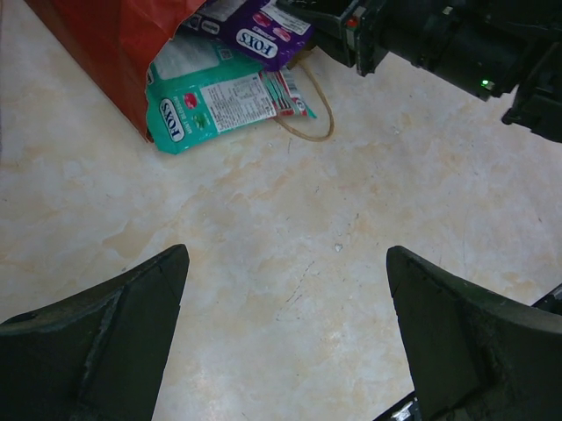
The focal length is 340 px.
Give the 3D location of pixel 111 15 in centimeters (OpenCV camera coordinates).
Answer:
(-11.5, -12.9, 22.3)

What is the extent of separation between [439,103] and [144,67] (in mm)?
384

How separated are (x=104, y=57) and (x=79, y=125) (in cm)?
7.5

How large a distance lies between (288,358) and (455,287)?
25.1cm

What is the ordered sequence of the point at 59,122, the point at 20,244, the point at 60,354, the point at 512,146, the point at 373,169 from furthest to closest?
1. the point at 512,146
2. the point at 373,169
3. the point at 59,122
4. the point at 20,244
5. the point at 60,354

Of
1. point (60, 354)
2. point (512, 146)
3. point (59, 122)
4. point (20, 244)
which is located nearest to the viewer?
point (60, 354)

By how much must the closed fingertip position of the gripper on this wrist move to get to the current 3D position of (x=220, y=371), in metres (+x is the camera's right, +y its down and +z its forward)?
(-0.057, 0.119, 0.145)

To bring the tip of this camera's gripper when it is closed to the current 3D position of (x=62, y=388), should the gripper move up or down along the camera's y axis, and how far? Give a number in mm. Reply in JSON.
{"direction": "down", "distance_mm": 17}

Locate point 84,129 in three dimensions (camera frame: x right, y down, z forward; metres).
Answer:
(-0.180, -0.073, 0.305)

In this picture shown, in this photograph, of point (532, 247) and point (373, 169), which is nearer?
point (373, 169)

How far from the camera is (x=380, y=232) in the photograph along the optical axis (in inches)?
14.94

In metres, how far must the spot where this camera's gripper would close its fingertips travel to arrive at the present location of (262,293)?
0.184

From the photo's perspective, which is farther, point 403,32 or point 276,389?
point 276,389

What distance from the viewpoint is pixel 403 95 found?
0.441 m

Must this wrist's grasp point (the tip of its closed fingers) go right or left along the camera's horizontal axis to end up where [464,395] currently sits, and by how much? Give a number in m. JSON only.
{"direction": "right", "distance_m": 0.044}

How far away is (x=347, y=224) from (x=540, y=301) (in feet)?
0.934

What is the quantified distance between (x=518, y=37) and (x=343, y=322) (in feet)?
0.897

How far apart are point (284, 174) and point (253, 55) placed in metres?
0.117

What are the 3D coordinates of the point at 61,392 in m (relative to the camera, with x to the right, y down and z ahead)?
(-0.045, 0.037, 0.069)

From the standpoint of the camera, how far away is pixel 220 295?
309mm

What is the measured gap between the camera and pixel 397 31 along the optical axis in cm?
27.4

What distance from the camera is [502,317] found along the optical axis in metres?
0.073

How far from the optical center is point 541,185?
1.598 feet

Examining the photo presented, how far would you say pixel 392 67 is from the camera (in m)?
0.447

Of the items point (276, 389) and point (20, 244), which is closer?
point (20, 244)

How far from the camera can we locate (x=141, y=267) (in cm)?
11.6

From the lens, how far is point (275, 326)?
1.044 feet
